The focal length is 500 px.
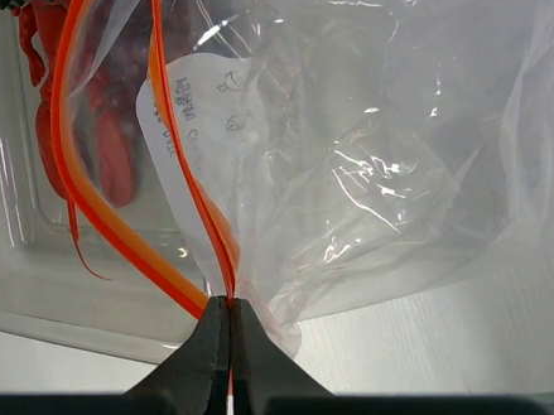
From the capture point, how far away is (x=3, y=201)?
45.6 cm

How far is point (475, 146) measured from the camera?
0.310 m

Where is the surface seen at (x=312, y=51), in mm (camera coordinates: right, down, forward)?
(22, -102, 333)

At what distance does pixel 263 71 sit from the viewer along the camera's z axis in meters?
0.339

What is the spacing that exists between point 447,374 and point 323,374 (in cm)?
8.9

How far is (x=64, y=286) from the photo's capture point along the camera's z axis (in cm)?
42.3

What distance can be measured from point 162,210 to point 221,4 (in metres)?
0.162

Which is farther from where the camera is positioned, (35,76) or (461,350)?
(35,76)

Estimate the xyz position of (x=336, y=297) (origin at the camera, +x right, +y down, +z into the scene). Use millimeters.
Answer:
(42, 65, 357)

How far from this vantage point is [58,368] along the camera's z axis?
1.601ft

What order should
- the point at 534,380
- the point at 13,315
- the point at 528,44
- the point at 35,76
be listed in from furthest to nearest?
1. the point at 35,76
2. the point at 13,315
3. the point at 534,380
4. the point at 528,44

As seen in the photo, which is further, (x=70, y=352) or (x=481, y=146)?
(x=70, y=352)

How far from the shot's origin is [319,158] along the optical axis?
0.342 m

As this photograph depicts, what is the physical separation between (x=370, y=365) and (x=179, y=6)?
11.11 inches

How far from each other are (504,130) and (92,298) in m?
0.325

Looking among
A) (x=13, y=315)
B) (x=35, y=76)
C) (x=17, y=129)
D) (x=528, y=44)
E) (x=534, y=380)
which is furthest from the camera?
(x=17, y=129)

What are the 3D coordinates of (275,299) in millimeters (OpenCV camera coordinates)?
(-1, 68, 363)

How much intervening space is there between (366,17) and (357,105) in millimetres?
53

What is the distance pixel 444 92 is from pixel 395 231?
90 millimetres

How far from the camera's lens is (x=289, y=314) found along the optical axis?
0.365 meters

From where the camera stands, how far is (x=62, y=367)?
1.594 ft

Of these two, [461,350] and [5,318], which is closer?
[461,350]

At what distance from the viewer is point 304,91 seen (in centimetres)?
33.8
